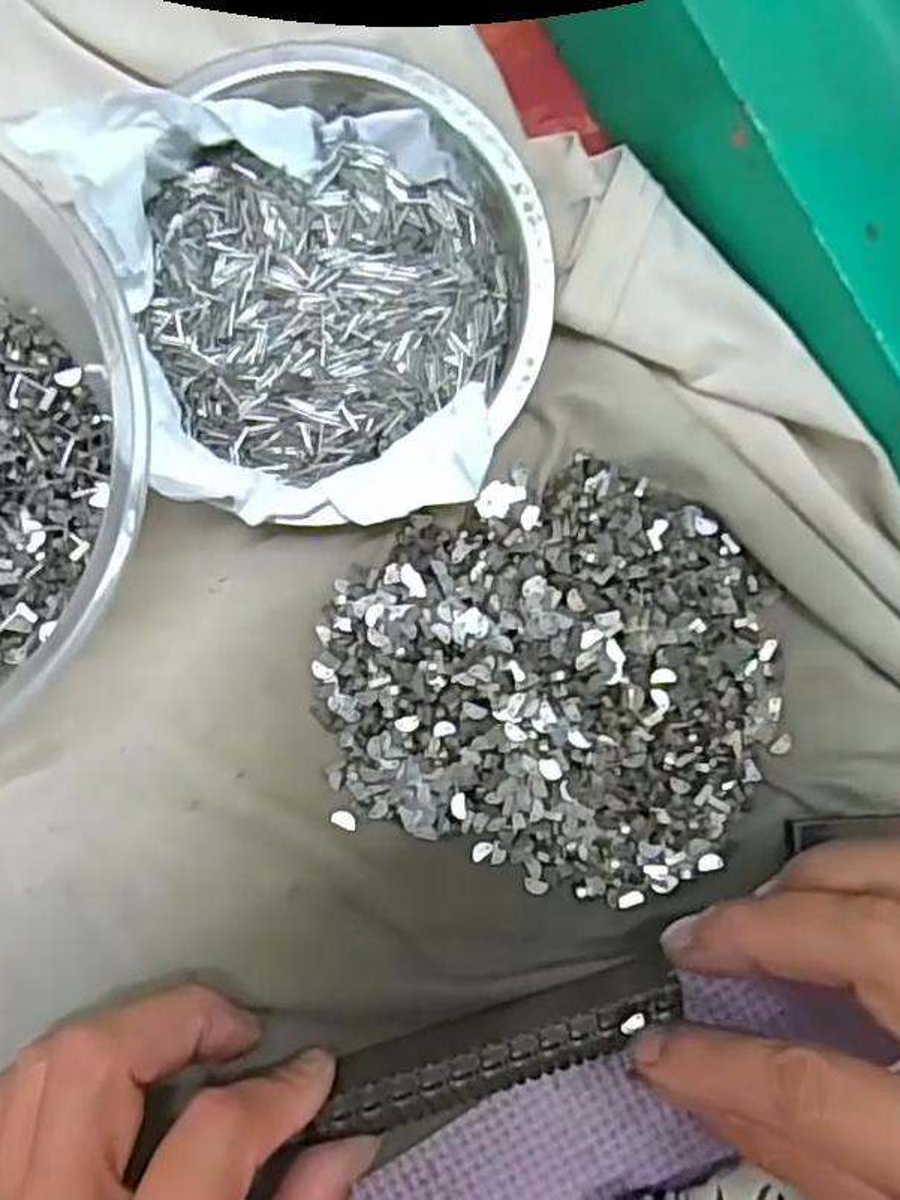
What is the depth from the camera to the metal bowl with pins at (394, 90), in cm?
23.4
